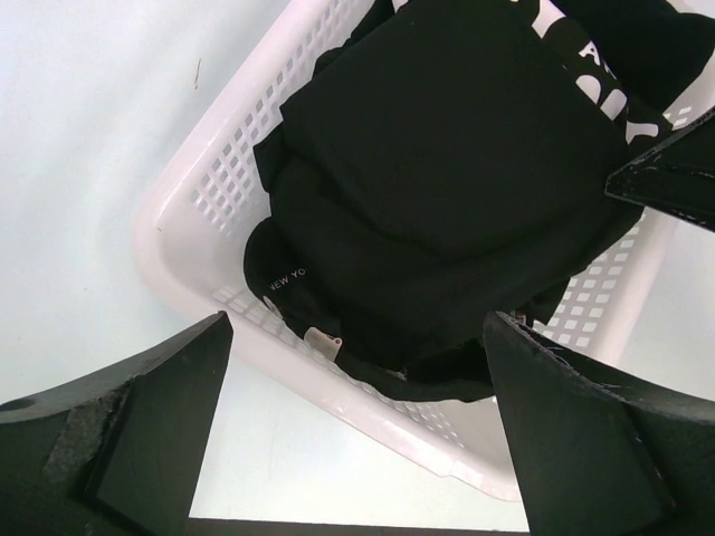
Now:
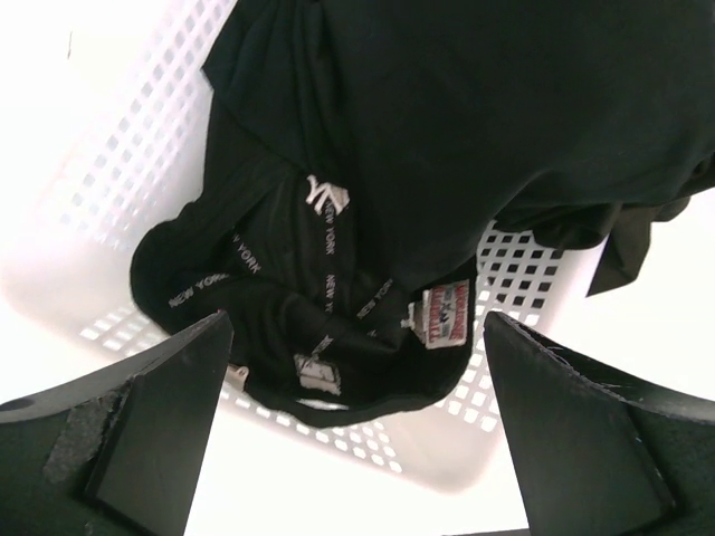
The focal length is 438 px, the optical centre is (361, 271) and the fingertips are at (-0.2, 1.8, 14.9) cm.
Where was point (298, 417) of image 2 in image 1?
[378, 388]
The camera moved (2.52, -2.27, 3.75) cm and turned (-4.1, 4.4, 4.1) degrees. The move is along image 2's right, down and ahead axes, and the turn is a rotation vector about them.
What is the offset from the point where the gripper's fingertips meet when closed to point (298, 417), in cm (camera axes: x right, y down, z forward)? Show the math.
Same point in image 1: (378, 388)
Lens distortion: small
Corrected for the turn = (378, 388) rotated by (4.1, -4.4, -4.1) degrees = (351, 355)
Shift in y = 355 - 417 = -62 px
Pixels from centre = 355 - 271 = 84 px
Depth = (focal length * move down - pixels from centre * move ahead) / shift = (438 * (-2.27) - 84 * 3.75) / (-62) = (-994.26 - 315) / (-62) = -1309.26 / (-62) = 21.1 cm
Right of the camera = (x - centre x) * depth / focal length = (298 - 361) * 21.1 / 438 = -3.0 cm
Down from the camera = (y - centre y) * depth / focal length = (417 - 271) * 21.1 / 438 = 7.0 cm
Offset = (right, down, depth) - fingertips = (-3.0, 7.0, 21.1) - (-0.2, 1.8, 14.9) = (-2.8, 5.2, 6.2) cm
Is that point where the fingertips would close? no
